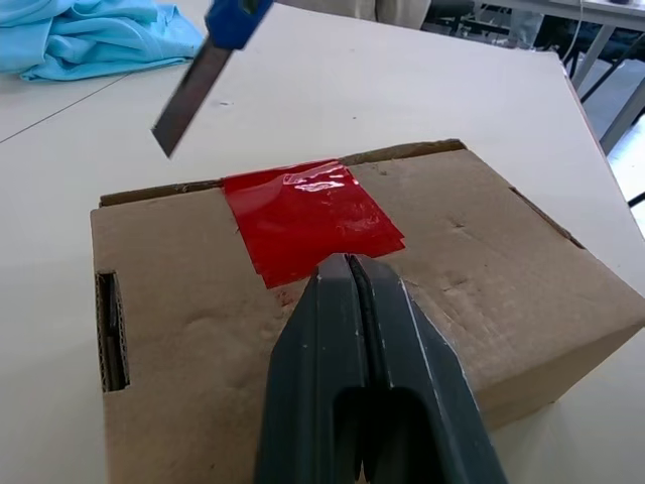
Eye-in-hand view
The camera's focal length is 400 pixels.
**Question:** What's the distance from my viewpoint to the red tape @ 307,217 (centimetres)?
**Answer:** 13 centimetres from the camera.

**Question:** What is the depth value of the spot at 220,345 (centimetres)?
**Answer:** 9 centimetres from the camera.

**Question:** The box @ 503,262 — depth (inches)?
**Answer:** Maybe 5 inches.

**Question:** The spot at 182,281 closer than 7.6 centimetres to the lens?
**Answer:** Nope.

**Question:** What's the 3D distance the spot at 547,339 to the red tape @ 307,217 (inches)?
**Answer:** Approximately 3 inches.

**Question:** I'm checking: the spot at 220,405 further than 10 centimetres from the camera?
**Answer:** Nope.

